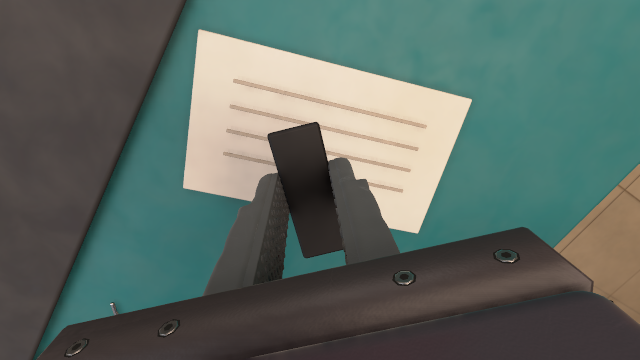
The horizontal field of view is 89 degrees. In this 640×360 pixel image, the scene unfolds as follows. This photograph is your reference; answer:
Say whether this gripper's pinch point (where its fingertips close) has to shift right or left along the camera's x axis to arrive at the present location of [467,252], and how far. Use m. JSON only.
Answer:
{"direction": "right", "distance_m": 0.038}

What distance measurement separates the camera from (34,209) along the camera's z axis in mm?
278

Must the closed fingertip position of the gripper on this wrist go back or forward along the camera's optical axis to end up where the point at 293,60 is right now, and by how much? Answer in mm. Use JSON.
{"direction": "forward", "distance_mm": 64}

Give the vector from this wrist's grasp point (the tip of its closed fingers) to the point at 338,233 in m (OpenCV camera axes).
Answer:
(0.018, 0.029, 0.008)

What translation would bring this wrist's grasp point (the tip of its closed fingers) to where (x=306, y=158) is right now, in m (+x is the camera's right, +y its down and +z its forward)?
(-0.001, -0.015, -0.010)

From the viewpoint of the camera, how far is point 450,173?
29.4 centimetres

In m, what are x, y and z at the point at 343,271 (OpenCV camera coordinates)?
(0.005, 0.020, 0.073)

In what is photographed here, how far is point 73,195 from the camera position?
0.901ft

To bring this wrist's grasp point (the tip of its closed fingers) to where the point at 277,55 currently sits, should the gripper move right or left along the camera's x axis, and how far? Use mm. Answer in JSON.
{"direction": "left", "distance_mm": 25}

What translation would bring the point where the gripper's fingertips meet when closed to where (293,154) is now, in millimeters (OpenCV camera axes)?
(-7, -17, -12)

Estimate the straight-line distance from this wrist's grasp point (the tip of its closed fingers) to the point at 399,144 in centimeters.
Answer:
12.2

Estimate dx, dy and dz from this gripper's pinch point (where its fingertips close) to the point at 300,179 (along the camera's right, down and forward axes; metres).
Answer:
(-0.004, -0.003, -0.006)

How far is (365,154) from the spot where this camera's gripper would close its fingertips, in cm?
10.8

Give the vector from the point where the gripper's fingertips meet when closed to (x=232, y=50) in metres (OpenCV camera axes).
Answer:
(-0.059, -0.100, 0.059)

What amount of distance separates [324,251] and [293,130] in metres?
0.076

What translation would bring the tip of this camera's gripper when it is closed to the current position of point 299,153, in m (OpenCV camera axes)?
(-0.004, -0.017, -0.012)

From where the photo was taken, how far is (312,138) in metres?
0.172

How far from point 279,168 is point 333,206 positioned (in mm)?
38

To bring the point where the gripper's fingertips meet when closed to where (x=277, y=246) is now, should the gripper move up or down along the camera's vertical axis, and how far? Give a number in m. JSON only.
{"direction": "down", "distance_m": 0.025}

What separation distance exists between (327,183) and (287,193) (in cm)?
2.3
